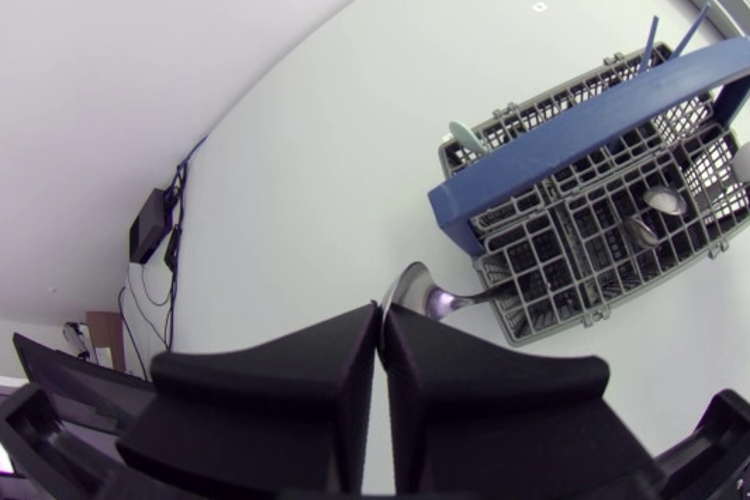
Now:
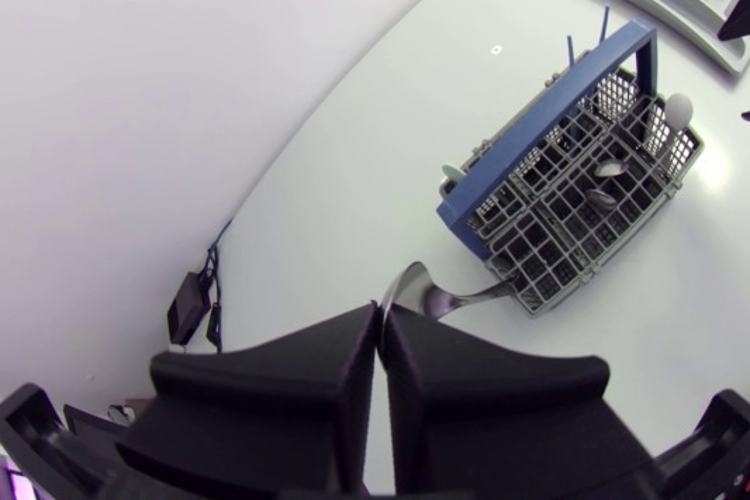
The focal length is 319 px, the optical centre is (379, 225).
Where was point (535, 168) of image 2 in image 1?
[571, 164]
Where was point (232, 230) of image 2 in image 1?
[206, 149]
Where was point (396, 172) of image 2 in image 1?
[390, 117]
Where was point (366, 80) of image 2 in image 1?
[379, 9]
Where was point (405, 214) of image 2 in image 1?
[391, 168]
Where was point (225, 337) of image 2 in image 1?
[182, 265]
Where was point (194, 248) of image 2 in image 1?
[164, 164]
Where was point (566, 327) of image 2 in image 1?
[545, 346]
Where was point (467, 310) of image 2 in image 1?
hidden
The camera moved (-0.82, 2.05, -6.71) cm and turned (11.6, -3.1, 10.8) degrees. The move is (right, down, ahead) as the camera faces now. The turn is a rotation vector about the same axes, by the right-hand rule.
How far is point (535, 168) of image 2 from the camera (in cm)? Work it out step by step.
Match in image 1: (571, 164)
Lens distortion: too large to triangulate
Depth by eye ≈ 24.5 cm
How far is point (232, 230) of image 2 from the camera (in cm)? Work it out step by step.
Match in image 1: (206, 149)
Lens distortion: too large to triangulate
Depth by eye ≈ 77.4 cm
